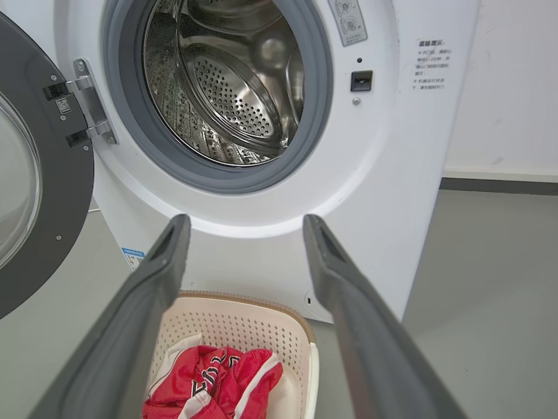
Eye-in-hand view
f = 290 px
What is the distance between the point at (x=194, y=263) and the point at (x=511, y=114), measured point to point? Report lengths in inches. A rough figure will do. 36 in
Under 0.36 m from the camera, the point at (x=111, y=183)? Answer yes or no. No
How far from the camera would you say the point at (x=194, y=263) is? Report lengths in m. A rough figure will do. 0.58 m
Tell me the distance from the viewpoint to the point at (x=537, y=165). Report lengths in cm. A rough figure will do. 88 cm
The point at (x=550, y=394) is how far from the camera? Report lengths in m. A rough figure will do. 0.50 m
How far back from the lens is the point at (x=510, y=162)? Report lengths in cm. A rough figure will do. 90 cm
